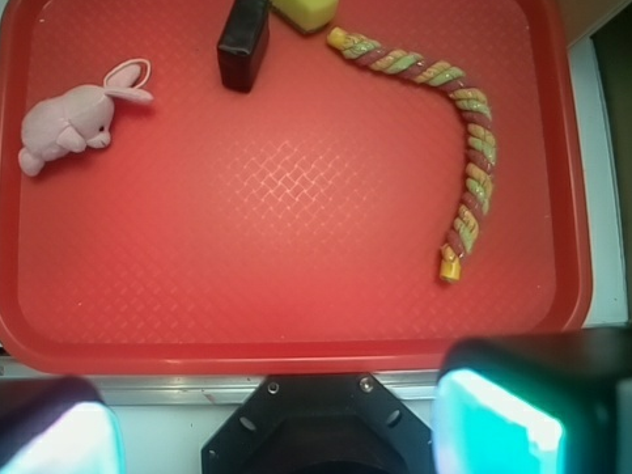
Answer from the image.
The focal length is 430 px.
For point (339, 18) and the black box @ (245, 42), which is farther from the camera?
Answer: Point (339, 18).
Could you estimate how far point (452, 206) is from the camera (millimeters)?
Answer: 303 mm.
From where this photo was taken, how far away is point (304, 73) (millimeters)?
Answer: 305 mm.
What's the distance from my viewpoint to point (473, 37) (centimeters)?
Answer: 32.1 cm.
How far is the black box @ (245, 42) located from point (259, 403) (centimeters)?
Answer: 21.7 cm.
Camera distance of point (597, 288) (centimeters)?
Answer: 31.1 cm.
